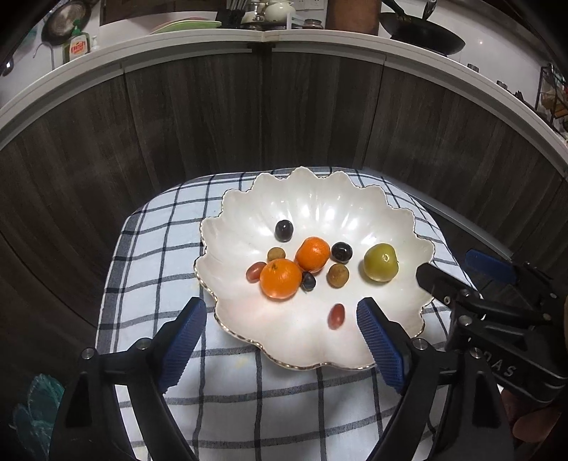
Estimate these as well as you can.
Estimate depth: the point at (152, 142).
41.5 centimetres
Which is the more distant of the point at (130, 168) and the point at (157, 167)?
The point at (157, 167)
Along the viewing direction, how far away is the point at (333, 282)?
25.4 centimetres
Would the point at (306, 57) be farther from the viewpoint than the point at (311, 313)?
Yes
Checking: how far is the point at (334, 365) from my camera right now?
15.2 centimetres
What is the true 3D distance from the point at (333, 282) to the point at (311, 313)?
4.6 centimetres
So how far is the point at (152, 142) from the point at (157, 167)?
6.9 centimetres
